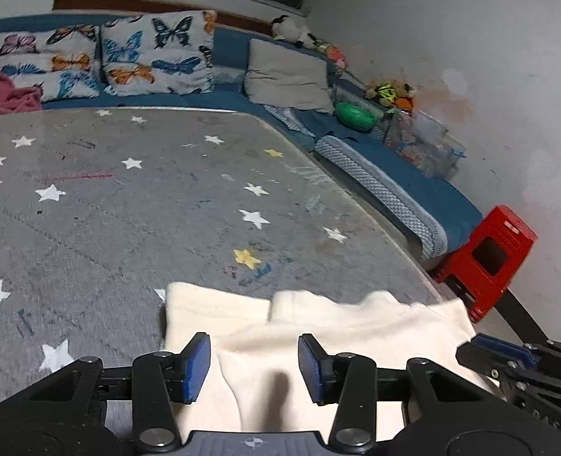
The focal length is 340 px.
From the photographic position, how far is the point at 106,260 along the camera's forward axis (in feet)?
0.715

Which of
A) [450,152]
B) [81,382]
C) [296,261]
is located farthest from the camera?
[450,152]

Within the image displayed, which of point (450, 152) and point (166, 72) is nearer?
point (166, 72)

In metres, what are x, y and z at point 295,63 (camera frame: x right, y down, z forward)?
(0.107, -1.046, 1.964)

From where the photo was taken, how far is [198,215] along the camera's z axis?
0.296 meters

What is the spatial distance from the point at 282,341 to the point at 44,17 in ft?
5.909

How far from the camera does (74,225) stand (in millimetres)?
233

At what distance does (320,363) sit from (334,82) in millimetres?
2408

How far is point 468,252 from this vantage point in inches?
59.11

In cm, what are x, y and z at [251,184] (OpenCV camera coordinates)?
(-3.2, -4.9, 37.5)

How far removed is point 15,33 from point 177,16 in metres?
0.826

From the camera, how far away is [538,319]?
4.794 ft

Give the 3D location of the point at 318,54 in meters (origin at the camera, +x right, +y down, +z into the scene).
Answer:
(0.281, -1.209, 2.117)

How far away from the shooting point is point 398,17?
76.24 inches

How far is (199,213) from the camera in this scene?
0.983 feet

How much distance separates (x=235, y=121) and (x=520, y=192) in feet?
5.685

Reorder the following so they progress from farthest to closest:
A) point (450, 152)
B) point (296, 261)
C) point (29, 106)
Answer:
point (450, 152) > point (29, 106) > point (296, 261)

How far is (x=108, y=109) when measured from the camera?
0.422 m

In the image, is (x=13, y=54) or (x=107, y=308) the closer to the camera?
(x=107, y=308)

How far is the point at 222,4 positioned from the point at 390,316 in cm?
253.0

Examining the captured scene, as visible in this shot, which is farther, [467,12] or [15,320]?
[467,12]

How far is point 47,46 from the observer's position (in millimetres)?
1093

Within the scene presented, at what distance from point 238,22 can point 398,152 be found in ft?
4.553
